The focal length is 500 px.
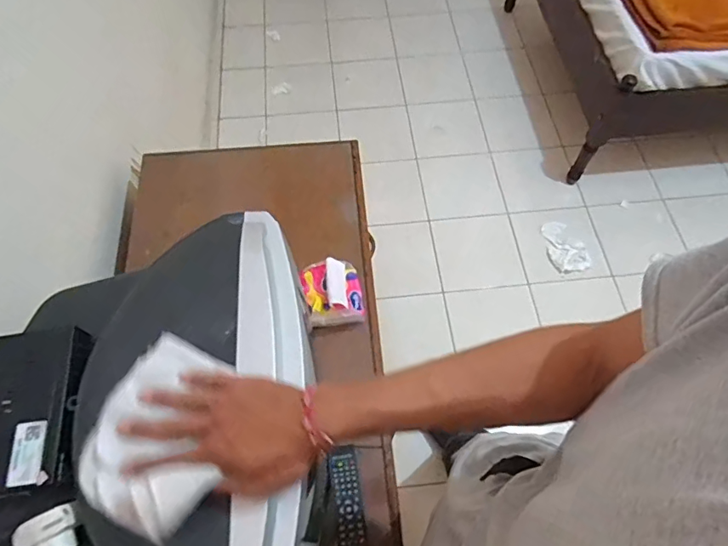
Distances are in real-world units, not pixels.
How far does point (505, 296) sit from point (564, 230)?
338 mm

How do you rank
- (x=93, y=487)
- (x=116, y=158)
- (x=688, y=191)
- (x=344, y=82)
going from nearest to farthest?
(x=93, y=487) → (x=116, y=158) → (x=688, y=191) → (x=344, y=82)

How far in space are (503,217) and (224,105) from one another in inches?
48.28

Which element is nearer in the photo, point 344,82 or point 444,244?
point 444,244

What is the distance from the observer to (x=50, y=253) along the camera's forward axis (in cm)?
102.0

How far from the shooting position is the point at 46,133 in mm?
1083

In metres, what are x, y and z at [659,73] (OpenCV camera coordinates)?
(0.888, -0.599, 1.507)

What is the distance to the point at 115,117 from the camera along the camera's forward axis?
1.198 m

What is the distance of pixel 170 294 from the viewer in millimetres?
557

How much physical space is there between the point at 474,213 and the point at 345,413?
148.0cm

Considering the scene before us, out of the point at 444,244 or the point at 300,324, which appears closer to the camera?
the point at 300,324

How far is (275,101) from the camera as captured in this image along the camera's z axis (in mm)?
2132

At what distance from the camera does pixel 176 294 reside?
55.8 centimetres

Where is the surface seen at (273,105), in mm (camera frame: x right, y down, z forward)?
(-385, -715, 2134)

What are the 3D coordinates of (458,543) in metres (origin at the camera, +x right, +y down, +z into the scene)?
(0.096, 0.274, 0.510)

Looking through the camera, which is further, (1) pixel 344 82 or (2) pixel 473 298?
(1) pixel 344 82

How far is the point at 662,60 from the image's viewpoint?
1.492 meters

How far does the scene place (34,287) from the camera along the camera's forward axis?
0.993 meters

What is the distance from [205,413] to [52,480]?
0.562 feet

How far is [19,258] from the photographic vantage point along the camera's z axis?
98.5 cm

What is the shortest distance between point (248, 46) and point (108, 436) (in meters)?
2.163

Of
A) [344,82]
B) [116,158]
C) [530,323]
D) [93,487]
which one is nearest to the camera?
[93,487]

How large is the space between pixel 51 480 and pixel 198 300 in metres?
0.220
